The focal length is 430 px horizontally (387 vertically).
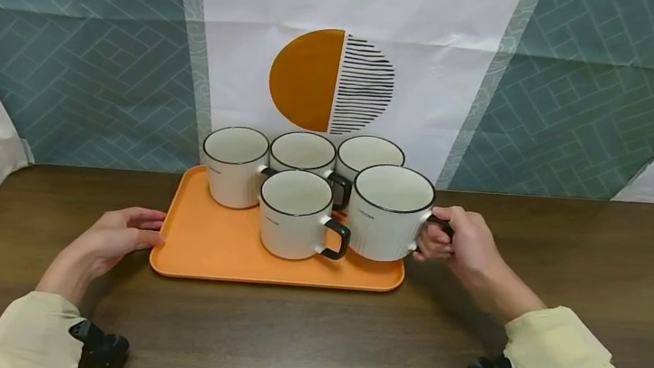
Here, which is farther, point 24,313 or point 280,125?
point 280,125

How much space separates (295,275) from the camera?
50.0 cm

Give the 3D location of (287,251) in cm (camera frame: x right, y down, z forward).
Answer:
(-4.8, 9.2, 51.6)

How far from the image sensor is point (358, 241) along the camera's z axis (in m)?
0.489

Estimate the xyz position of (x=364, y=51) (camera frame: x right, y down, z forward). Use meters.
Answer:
(0.042, -0.166, 0.508)

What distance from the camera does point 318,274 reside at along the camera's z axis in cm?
50.4

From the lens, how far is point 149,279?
479 millimetres

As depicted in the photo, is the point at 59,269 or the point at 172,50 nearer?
the point at 59,269

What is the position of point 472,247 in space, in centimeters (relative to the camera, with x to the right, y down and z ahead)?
(13.7, 6.7, 40.9)

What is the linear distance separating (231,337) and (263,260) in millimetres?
112

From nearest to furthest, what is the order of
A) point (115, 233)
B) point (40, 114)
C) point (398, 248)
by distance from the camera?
point (115, 233)
point (398, 248)
point (40, 114)

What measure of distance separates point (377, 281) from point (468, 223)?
140 mm

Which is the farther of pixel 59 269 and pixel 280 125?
pixel 280 125

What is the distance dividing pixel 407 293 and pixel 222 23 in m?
0.399

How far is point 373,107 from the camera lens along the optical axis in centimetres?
56.6

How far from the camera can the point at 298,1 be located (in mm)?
476

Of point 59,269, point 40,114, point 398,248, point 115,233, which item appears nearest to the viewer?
point 59,269

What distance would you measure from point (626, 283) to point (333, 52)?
1.550 feet

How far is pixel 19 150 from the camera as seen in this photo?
22.60 inches

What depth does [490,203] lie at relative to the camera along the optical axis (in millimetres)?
656

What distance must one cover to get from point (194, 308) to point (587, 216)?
567 millimetres

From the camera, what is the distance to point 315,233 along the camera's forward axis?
511 millimetres

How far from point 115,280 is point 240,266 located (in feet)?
0.473
